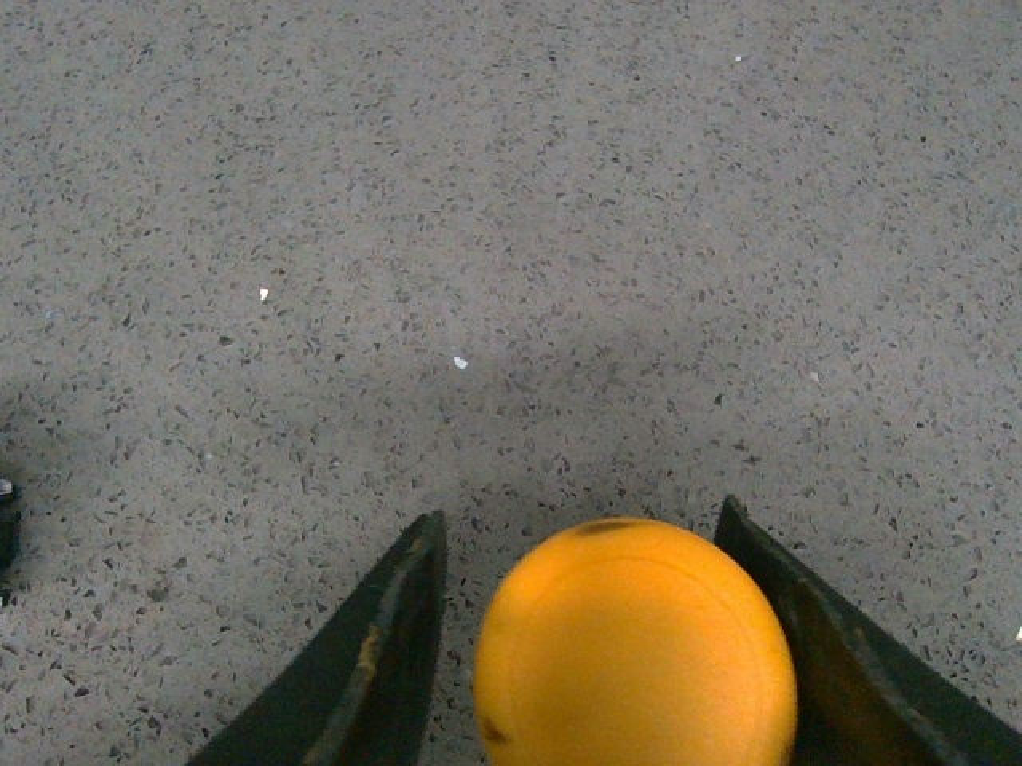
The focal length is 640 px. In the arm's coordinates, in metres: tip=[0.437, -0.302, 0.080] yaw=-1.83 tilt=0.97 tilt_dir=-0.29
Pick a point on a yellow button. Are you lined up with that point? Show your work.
Yellow button: pixel (637, 647)
Spot straight below the gripper: (566, 526)
Offset right in the image ≈ 0.004 m
Offset up in the image ≈ -0.020 m
Image right, in the arm's axes = (cos(yaw), sin(yaw)) = (cos(-1.83), sin(-1.83)) = (-0.256, -0.967)
Image up, in the arm's axes = (-sin(yaw), cos(yaw)) = (0.967, -0.256)
Move = offset right · image right + offset up · image up = 0.004 · (-0.256, -0.967) + (-0.020) · (0.967, -0.256) = (-0.020, 0.001) m
Target = tip + move = (0.437, -0.302) + (-0.020, 0.001) = (0.417, -0.301) m
Distance to move = √((-0.020)² + 0.001²) = 0.02002 m
Lined up (within 0.02 m)? 0.02002 ≥ 0.02, so no
